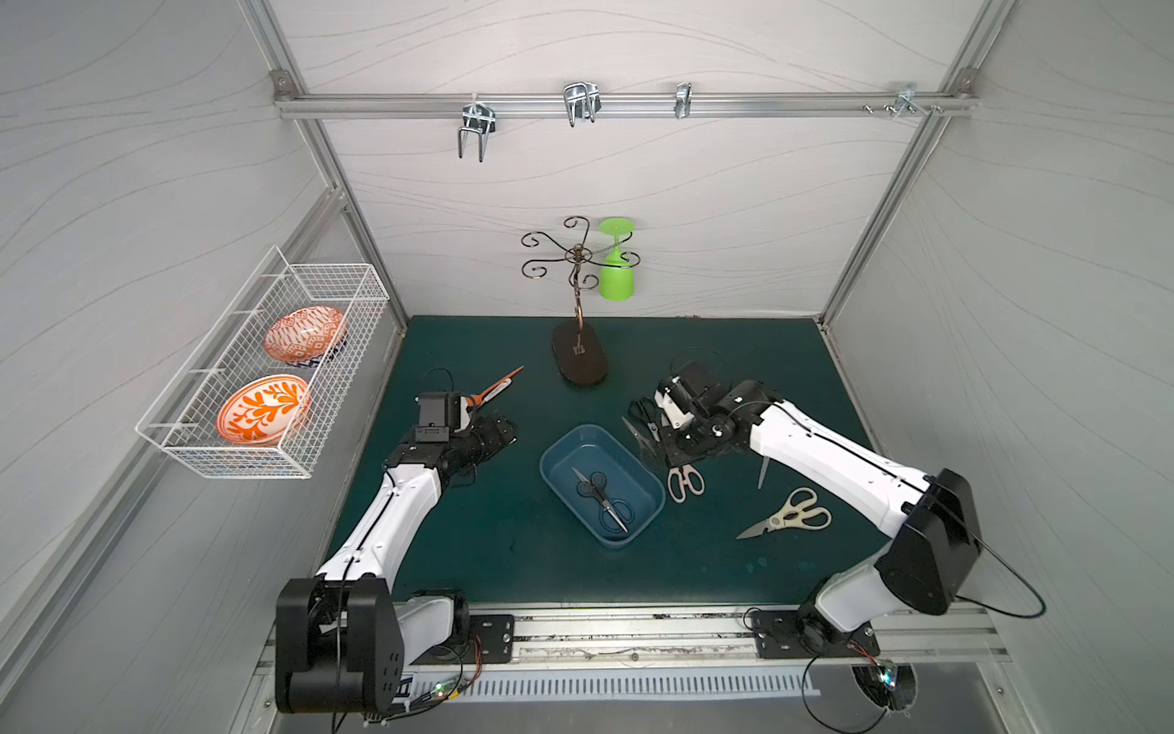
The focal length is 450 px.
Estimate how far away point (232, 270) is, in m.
0.69
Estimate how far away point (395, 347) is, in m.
1.23
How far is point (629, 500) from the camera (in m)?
0.91
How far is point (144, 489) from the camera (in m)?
0.52
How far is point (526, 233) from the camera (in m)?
0.94
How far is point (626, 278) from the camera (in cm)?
102.5
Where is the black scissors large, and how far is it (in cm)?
(607, 507), 88.3 cm
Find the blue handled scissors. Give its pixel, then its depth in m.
(616, 516), 0.871 m
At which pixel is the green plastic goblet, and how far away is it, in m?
(616, 274), 1.007 m
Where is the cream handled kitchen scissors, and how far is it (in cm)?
(756, 530), 86.6 cm
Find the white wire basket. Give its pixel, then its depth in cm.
(266, 394), 64.8 cm
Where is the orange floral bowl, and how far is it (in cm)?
(262, 410), 64.4 cm
